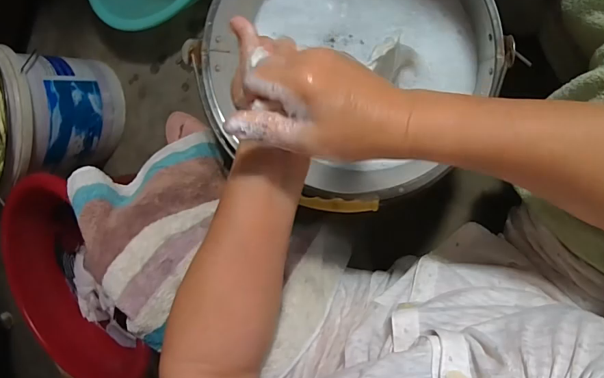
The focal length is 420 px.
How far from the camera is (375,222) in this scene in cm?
69.1

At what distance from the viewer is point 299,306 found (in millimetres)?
408

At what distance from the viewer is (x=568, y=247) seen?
30.1 cm

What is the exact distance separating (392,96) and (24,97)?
2.139 ft

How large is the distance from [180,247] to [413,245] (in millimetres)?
474

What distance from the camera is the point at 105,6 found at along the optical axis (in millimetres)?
752

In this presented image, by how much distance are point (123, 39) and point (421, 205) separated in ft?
2.454

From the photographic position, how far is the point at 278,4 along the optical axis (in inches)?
20.37

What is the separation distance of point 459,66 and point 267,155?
0.289m

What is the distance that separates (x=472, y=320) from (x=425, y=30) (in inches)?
13.63

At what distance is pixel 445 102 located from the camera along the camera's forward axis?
0.250 metres

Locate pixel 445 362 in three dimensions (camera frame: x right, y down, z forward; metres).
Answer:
(0.092, 0.115, 0.249)

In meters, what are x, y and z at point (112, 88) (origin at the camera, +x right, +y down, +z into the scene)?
(-0.429, -0.218, 0.856)

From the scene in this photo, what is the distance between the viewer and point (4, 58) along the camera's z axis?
1.963 ft

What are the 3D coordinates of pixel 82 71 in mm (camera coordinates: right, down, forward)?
(-495, -254, 822)

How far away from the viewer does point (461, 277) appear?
13.92 inches

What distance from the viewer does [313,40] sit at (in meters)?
0.512
